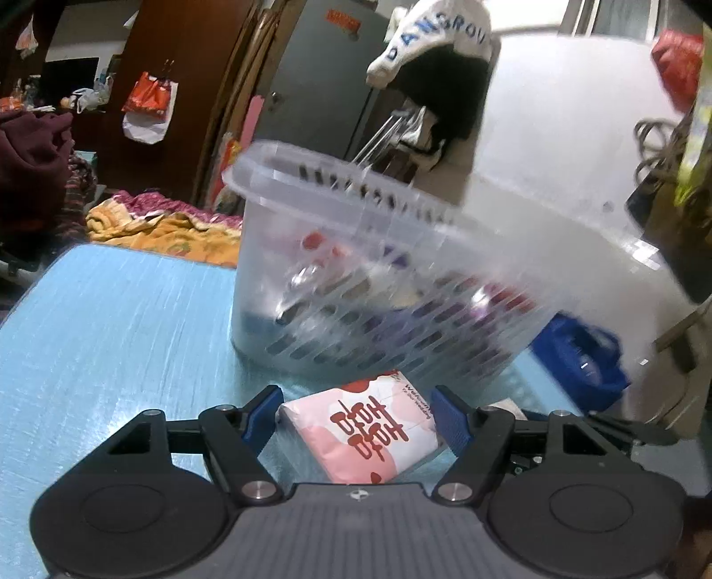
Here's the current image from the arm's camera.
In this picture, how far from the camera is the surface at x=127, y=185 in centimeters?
173.6 centimetres.
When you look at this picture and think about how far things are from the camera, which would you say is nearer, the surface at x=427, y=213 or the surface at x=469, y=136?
The surface at x=427, y=213.
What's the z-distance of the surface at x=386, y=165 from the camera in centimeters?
166.0 centimetres.
